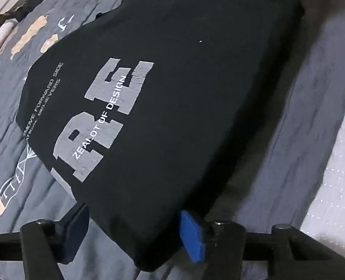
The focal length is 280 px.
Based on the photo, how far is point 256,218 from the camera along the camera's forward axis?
0.495 feet

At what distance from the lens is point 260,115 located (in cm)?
18.0

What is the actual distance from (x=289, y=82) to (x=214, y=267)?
0.477 feet

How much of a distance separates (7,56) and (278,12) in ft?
3.607

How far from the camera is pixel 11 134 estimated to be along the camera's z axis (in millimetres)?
436

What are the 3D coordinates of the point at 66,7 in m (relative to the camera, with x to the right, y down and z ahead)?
(-0.299, -0.390, 0.726)

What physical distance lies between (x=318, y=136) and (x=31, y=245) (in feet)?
0.500

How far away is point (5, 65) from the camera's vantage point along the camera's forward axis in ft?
2.903

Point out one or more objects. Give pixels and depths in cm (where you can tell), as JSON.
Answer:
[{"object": "black T-shirt", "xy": [163, 102]}, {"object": "grey bedspread", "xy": [4, 163], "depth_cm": 38.9}]

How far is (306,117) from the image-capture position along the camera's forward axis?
6.32 inches

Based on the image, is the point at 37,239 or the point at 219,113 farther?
the point at 219,113

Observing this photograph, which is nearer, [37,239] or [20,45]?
[37,239]

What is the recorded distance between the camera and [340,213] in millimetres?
122

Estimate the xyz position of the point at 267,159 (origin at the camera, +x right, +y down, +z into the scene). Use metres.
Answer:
(0.057, 0.012, 0.163)

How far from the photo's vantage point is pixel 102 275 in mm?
184

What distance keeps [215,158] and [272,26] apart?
0.324ft

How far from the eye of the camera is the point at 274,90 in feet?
0.601
